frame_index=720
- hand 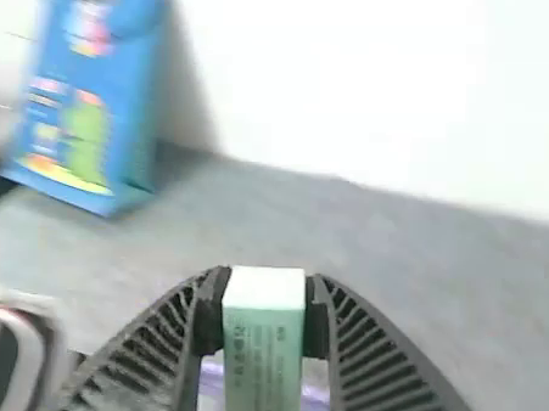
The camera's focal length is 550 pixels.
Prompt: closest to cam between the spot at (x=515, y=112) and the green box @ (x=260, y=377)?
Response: The green box @ (x=260, y=377)

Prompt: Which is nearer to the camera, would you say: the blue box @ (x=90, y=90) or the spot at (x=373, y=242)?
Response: The spot at (x=373, y=242)

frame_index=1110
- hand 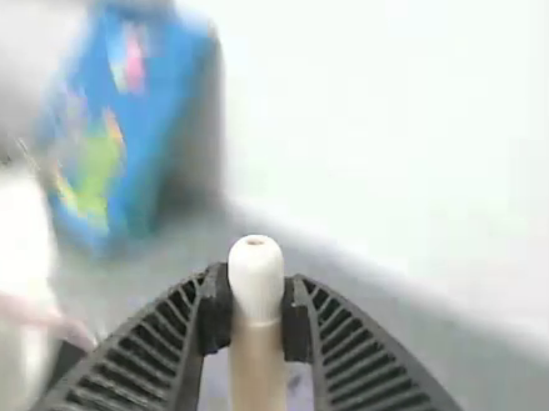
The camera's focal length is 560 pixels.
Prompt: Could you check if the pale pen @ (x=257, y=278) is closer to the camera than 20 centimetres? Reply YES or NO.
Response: YES

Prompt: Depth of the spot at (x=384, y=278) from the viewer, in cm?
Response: 59.6 centimetres

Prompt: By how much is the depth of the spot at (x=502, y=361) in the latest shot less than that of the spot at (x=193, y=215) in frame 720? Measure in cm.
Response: 11.6 centimetres

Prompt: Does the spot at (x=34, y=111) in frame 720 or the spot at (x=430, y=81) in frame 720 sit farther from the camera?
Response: The spot at (x=34, y=111) in frame 720

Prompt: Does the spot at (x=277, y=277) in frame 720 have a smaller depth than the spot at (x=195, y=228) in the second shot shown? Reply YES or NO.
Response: YES

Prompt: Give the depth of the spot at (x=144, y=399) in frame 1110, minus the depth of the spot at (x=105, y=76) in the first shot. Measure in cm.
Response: -56.0 centimetres

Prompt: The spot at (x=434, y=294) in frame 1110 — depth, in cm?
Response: 57.4 centimetres

